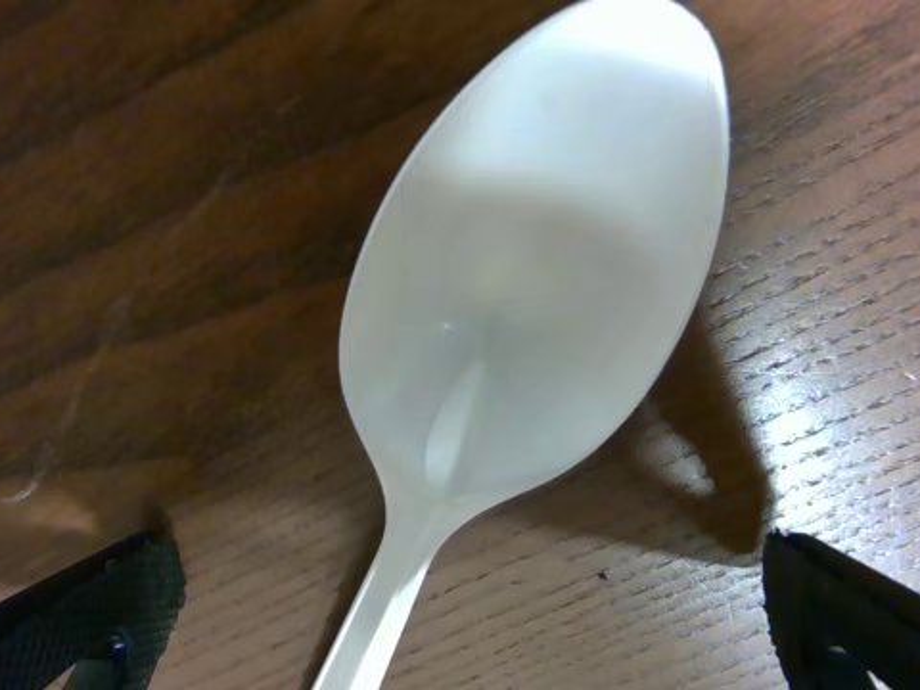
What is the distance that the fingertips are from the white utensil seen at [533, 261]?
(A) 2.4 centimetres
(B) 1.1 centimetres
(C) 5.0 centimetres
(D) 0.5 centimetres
(C) 5.0 centimetres

